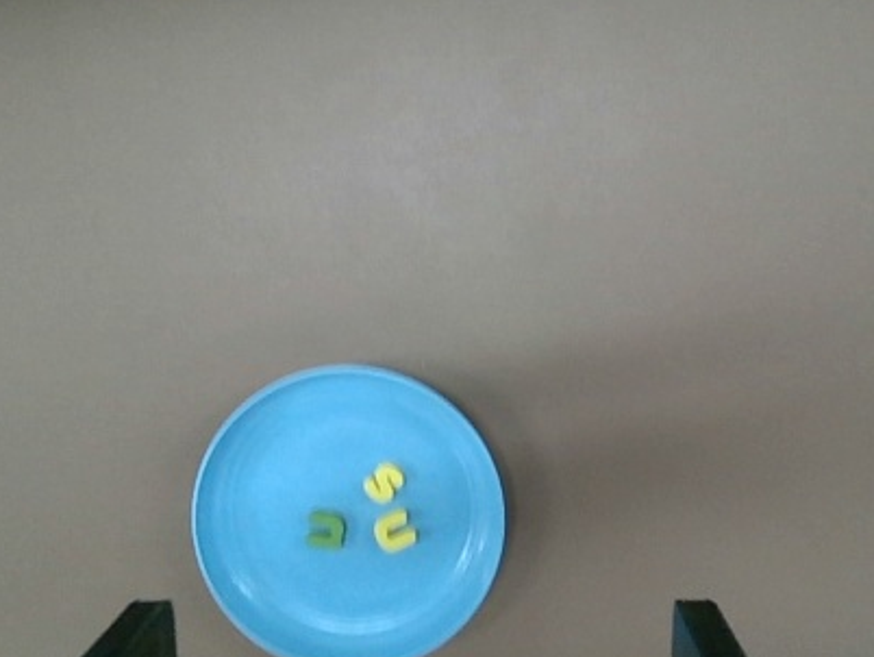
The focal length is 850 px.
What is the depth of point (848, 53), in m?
0.539
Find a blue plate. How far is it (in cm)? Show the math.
Location: (355, 605)
Edge pixels: (194, 519), (503, 519)
Span in pixels = 503 - 194 = 309 px
Actual span: about 19.7 cm
Depth = focal length * actual span / span in pixels = 850 * 19.7 / 309 = 54.2 cm
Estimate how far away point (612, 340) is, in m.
0.550
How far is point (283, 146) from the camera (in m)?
0.542
